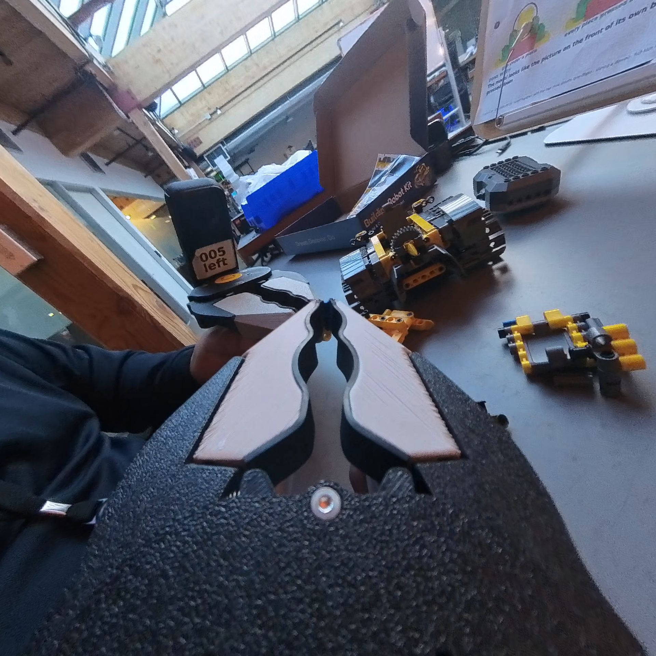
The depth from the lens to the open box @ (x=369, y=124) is 635 millimetres.
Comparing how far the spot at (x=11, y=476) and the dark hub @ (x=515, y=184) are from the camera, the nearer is the spot at (x=11, y=476).
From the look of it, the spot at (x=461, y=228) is 241 millimetres from the camera.
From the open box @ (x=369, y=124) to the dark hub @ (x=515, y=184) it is 488 millimetres.
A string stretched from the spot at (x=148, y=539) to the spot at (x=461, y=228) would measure 273 millimetres.
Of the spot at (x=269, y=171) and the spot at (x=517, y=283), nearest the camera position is the spot at (x=517, y=283).
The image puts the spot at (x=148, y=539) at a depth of 50 millimetres.
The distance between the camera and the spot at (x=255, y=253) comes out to 860 millimetres.
